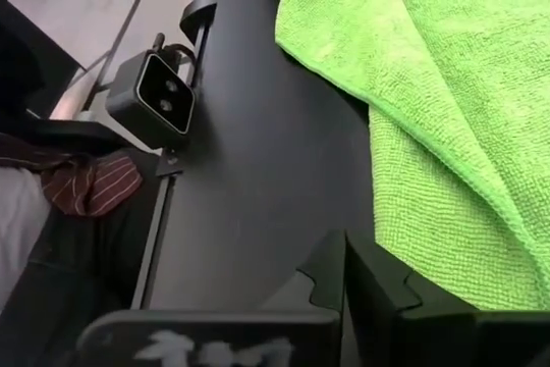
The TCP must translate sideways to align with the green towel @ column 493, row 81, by 3.2 in right.
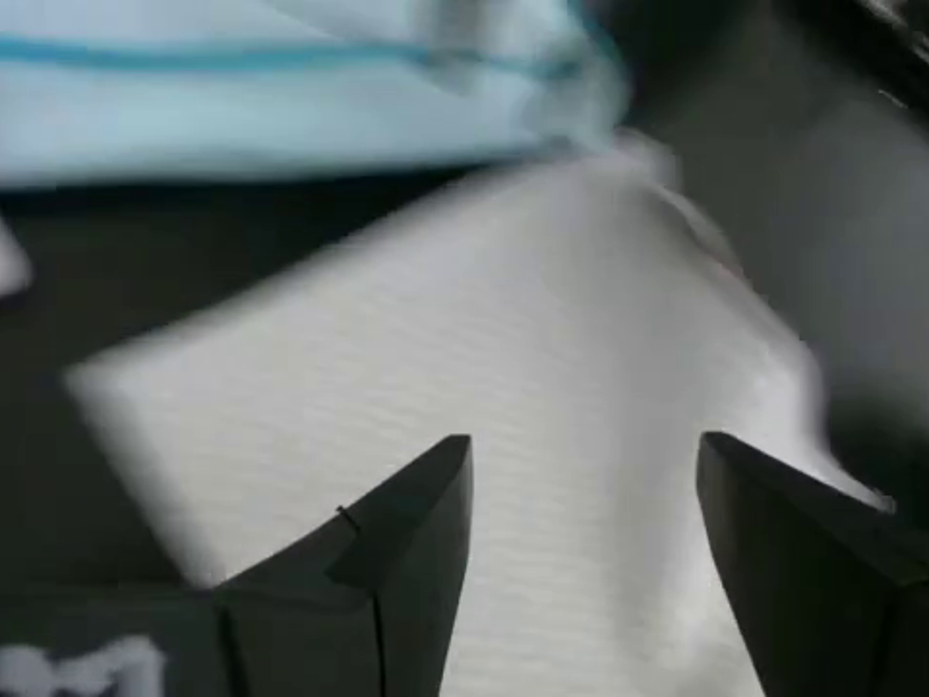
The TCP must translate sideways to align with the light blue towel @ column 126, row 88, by 4.5 in left.
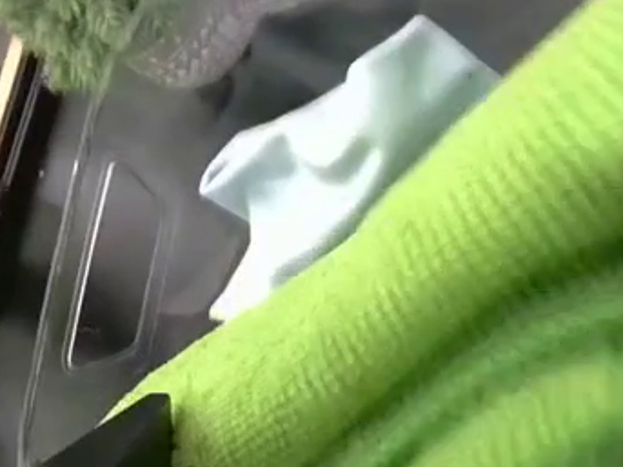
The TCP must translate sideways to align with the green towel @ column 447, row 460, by 0.7 in right.
